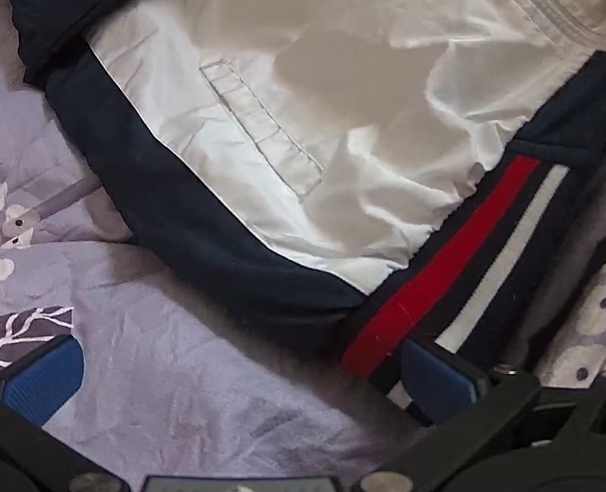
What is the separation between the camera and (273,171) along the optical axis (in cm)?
22.8

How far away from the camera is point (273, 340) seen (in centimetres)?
17.8

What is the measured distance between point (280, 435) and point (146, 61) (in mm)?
232

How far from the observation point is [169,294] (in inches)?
8.27

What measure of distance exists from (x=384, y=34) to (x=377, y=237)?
0.10m

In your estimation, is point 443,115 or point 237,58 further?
point 237,58

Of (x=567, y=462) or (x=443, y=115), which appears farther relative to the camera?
(x=443, y=115)

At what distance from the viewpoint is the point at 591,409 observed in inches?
3.04

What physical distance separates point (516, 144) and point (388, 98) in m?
0.06

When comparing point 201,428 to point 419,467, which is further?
point 201,428

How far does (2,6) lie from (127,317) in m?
0.31

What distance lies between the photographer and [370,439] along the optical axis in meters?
0.16

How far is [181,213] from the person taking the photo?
0.707 feet

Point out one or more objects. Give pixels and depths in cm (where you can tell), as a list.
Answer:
- ribbed band [460, 258]
- stitched welt [261, 125]: 24.8 cm

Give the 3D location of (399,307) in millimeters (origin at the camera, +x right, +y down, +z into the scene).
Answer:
(34, 21, 170)

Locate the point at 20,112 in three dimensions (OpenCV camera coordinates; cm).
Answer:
(-19.4, -9.3, 29.3)

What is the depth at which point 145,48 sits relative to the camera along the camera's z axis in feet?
0.93

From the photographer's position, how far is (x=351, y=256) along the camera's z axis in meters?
0.19
